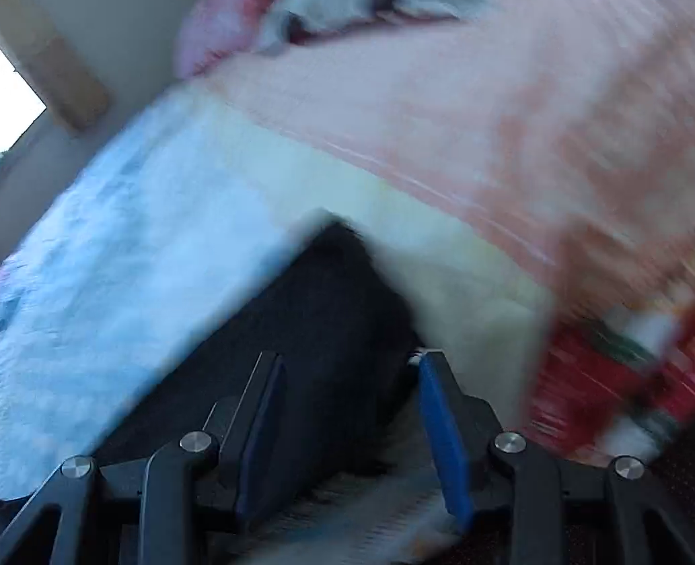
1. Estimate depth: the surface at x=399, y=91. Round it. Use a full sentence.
The depth of the surface at x=399, y=91 is 14 inches.
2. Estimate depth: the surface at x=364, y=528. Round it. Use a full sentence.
The depth of the surface at x=364, y=528 is 6 inches.
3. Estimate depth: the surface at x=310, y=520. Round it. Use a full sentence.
The depth of the surface at x=310, y=520 is 6 inches.
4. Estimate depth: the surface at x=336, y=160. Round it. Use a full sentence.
The depth of the surface at x=336, y=160 is 12 inches.
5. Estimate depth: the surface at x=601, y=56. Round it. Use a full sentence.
The depth of the surface at x=601, y=56 is 8 inches.
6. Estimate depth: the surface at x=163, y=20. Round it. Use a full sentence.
The depth of the surface at x=163, y=20 is 71 inches.
